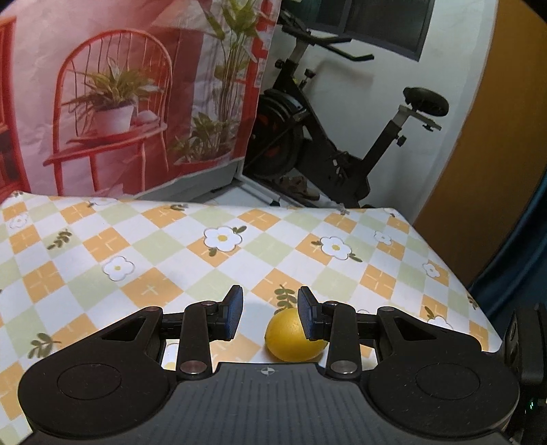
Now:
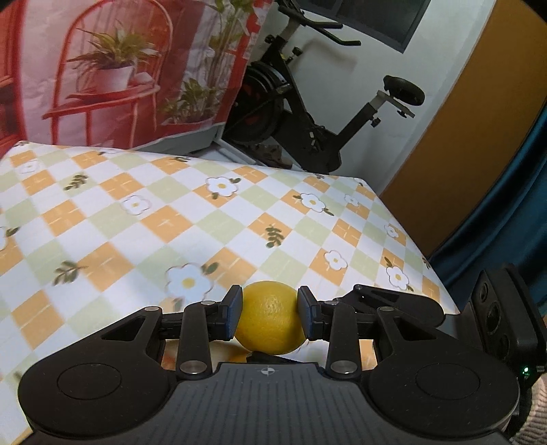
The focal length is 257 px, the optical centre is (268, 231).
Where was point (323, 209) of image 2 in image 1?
[349, 255]
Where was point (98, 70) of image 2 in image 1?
[96, 112]
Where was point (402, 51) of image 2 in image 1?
[417, 60]
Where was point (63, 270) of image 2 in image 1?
[38, 343]
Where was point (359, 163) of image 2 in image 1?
[389, 187]
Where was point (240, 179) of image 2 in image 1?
[246, 227]
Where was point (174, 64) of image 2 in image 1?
[179, 99]
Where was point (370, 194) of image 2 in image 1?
[404, 226]
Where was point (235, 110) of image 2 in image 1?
[253, 143]
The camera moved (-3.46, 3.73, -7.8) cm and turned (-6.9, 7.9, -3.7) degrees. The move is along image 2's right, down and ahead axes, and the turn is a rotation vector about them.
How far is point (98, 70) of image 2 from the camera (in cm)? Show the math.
In image 1: (96, 112)
Lens distortion: too large to triangulate
Depth by eye ≈ 50.9 cm
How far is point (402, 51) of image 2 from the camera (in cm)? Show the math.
In image 1: (417, 60)
Lens distortion: too large to triangulate
Depth by eye ≈ 97.0 cm
